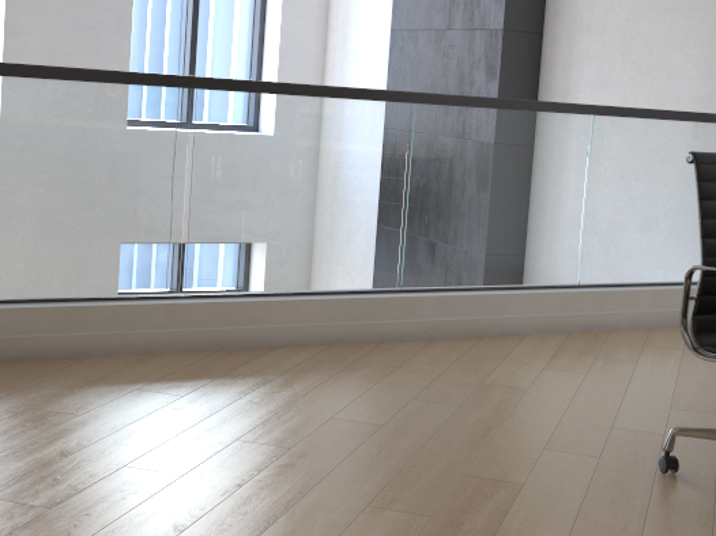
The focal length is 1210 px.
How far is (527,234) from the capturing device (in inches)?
225

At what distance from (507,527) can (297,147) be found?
2.33 m

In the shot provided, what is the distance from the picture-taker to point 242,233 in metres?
5.04

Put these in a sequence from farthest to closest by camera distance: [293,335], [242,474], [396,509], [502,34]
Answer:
[502,34]
[293,335]
[242,474]
[396,509]

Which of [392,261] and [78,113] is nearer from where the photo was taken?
[78,113]

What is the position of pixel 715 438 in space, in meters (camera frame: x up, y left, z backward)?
(-0.52, -1.09, -3.66)

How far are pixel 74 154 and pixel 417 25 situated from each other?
4412 millimetres

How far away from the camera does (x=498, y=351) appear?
528 cm

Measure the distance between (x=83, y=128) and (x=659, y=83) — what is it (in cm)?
355

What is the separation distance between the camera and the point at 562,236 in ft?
19.0

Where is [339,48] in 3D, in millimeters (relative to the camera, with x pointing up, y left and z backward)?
(1908, 159, -10403)

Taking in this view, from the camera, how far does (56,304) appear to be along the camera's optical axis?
469 centimetres

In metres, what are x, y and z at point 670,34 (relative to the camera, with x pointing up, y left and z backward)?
(1.33, -1.78, -6.71)

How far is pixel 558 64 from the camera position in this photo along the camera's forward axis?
764 cm

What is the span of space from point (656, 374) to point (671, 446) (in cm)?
136

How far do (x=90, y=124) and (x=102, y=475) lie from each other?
5.64 feet

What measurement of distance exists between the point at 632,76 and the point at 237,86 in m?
3.02

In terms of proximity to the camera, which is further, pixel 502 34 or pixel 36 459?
pixel 502 34

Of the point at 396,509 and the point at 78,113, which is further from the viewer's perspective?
the point at 78,113

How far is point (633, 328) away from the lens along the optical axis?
19.6ft

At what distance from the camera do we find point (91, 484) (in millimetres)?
3327

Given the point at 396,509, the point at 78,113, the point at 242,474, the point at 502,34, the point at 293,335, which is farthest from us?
the point at 502,34

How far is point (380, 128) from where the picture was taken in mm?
5249
